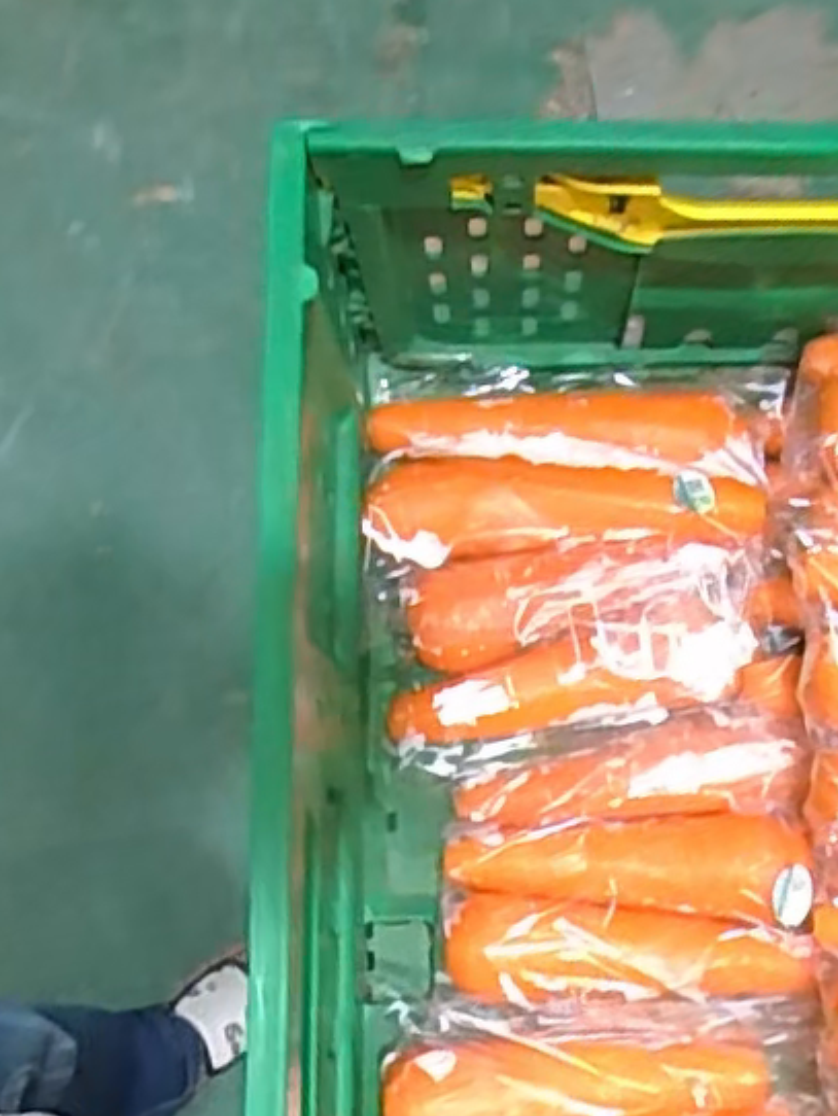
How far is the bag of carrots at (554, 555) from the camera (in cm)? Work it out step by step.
Edge pixels: (374, 591), (790, 591)
Physical size ≈ 19.8 cm
Size in pixels = 790 - 374 = 416 px
Focal length ≈ 1160 px
Distance = focal length * physical size / size in pixels = 1160 * 19.8 / 416 = 55.2 cm
